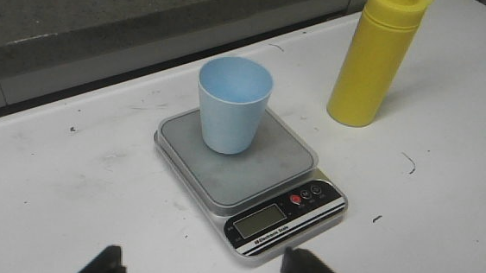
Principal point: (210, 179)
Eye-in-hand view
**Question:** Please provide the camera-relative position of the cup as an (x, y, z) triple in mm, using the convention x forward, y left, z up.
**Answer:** [452, -27, 100]

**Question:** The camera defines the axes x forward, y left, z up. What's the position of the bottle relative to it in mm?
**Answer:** [445, -189, 168]

